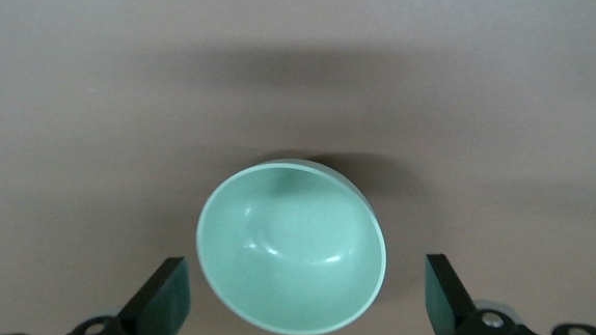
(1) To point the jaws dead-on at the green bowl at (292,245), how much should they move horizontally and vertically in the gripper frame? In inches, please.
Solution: Move 0.9 inches to the left and 2.7 inches down.
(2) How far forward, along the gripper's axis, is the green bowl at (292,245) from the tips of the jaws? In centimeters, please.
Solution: That'd be 16.3 centimeters.
